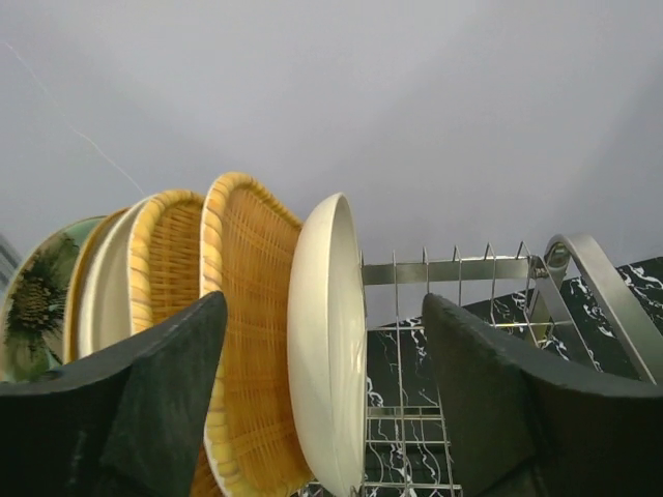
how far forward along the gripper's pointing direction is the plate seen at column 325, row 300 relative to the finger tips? Still 3 cm.
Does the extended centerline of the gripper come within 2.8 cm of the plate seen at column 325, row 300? No
